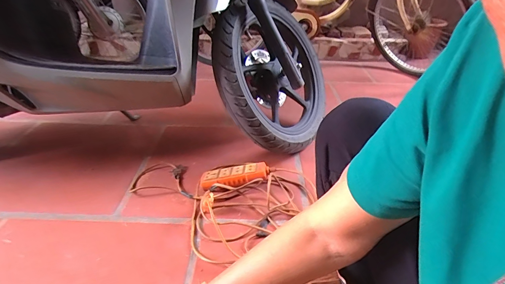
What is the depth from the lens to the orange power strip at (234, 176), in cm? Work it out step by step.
Edges: (200, 182), (268, 170)
True span across the line of sight ≈ 20.2 cm
Span in pixels = sqrt((268 - 200)^2 + (182 - 170)^2) = 69 px
Focal length ≈ 300 px
Depth = focal length * true span / span in pixels = 300 * 20.2 / 69 = 87.8 cm
